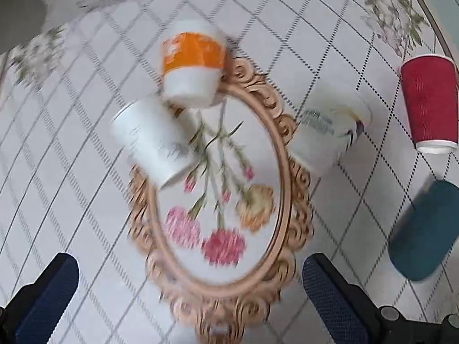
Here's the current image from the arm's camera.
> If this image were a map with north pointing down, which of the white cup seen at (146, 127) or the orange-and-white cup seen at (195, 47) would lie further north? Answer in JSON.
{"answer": "the white cup"}
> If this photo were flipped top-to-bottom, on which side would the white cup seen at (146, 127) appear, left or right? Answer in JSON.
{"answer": "left"}
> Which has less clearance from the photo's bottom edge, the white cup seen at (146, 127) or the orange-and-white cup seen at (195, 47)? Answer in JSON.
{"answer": "the white cup"}
